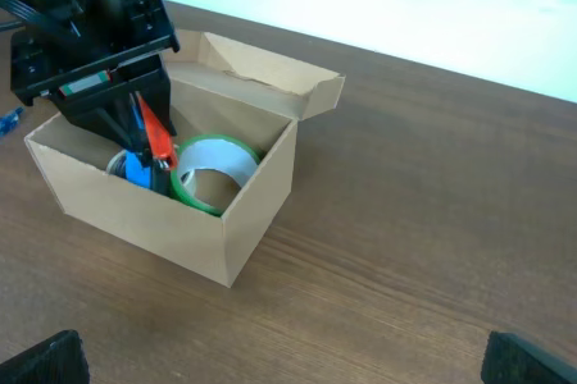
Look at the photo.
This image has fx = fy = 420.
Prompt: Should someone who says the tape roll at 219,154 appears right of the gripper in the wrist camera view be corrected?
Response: yes

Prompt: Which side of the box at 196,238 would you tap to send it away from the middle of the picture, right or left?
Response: right

